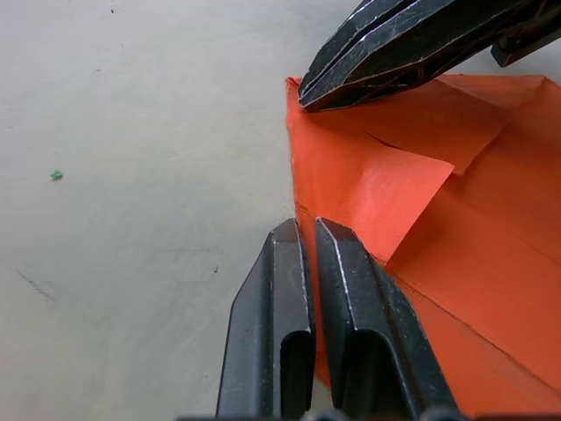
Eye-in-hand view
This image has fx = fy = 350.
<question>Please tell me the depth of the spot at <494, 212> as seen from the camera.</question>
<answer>Close to 10.8 cm.</answer>
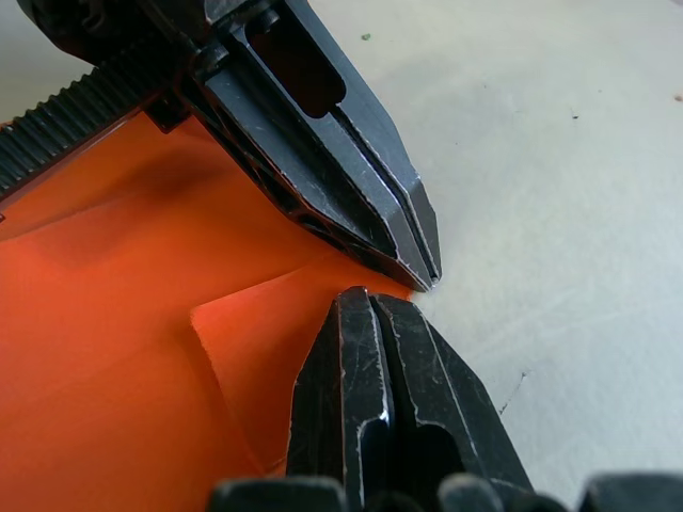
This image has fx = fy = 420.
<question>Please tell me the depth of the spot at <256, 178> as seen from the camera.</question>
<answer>Close to 10.3 cm.</answer>
